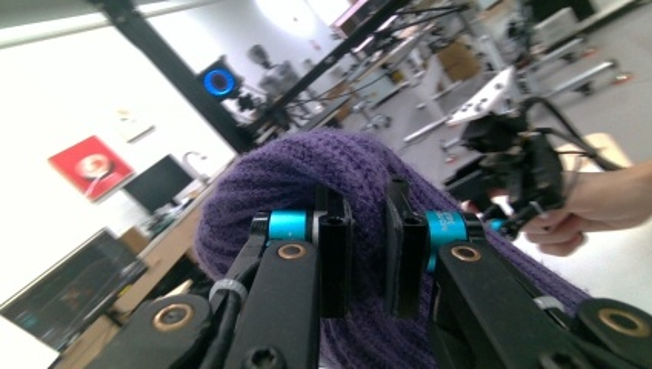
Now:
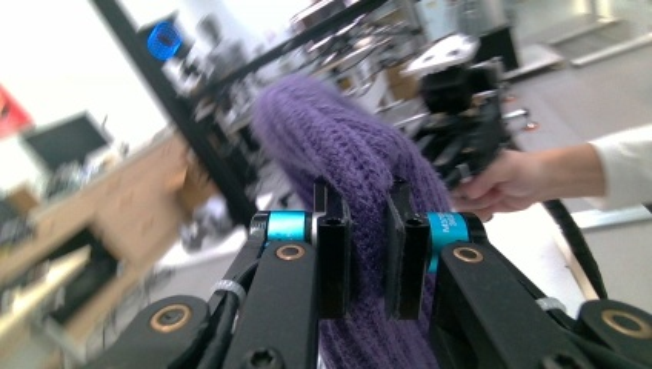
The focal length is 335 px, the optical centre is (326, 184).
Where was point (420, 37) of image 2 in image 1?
[467, 12]
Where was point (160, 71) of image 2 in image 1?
[220, 106]
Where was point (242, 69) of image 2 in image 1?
[293, 89]
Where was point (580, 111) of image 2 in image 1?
out of view
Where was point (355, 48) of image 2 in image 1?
[401, 39]
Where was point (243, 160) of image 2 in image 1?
hidden
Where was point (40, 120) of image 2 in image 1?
[138, 171]
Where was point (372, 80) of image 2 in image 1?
[425, 68]
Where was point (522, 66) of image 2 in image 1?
[598, 11]
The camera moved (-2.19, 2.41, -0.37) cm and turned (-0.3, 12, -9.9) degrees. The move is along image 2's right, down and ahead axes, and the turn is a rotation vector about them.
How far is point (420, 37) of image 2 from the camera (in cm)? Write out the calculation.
In image 1: (467, 12)
Lens distortion: small
With the camera's turn undone = (467, 12) rotated by (0.3, -12, 9.9) degrees = (416, 41)
Parallax in x = 416 - 420 = -4 px, too small to triangulate
Depth ≈ 215.3 cm
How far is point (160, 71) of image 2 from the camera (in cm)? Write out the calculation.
In image 1: (220, 106)
Lens distortion: small
With the camera's turn undone = (220, 106) rotated by (0.3, -12, 9.9) degrees = (154, 72)
Parallax in x = 154 - 160 = -6 px, too small to triangulate
Depth ≈ 128.6 cm
